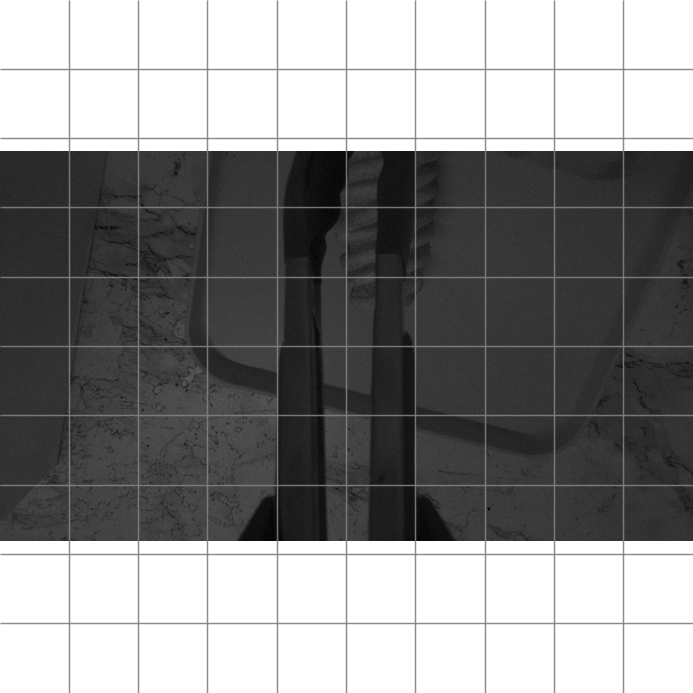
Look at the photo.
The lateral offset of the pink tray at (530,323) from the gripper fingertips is 0.120 m to the right.
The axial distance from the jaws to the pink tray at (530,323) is 0.154 m.
